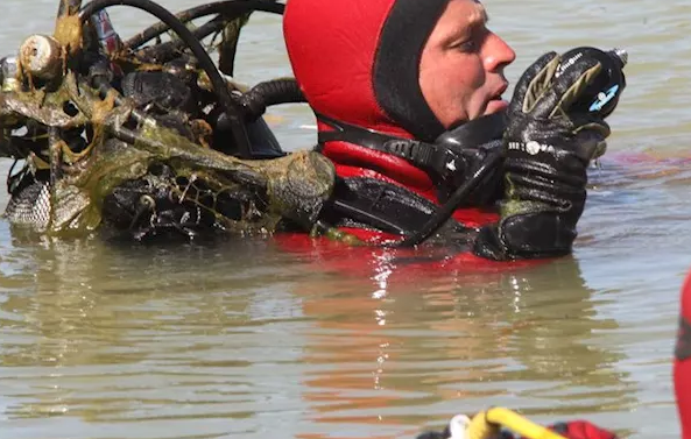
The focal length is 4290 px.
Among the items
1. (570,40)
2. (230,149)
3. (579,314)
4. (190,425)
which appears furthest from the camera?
(570,40)

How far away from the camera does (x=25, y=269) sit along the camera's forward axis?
47.0ft

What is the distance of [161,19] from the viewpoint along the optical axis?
13.7m

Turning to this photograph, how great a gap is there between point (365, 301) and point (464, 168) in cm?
56

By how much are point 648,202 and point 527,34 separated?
21.8 ft

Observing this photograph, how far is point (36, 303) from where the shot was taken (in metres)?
13.4

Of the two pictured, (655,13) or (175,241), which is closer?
(175,241)

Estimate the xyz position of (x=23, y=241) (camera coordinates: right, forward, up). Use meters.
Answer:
(-1.13, 15.13, -0.08)

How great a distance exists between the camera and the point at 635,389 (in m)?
10.5

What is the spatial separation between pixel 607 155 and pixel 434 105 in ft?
12.7

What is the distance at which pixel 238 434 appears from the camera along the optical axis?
1005cm

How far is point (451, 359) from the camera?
11428mm

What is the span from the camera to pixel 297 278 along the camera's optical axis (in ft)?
44.5

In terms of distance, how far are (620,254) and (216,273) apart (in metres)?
1.31

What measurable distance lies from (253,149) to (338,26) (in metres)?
1.75

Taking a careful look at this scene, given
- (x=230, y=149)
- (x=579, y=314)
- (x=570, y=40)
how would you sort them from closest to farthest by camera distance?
(x=579, y=314) < (x=230, y=149) < (x=570, y=40)

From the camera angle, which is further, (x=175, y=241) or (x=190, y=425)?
(x=175, y=241)

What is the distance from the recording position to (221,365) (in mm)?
11569

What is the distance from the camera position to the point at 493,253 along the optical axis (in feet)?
43.3

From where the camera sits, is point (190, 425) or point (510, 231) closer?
point (190, 425)

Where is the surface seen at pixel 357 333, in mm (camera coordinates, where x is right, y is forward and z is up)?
(33, 12106, -322)

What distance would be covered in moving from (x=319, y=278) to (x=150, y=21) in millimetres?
10216

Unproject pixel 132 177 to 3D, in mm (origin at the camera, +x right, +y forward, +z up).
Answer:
(-699, 14078, 138)
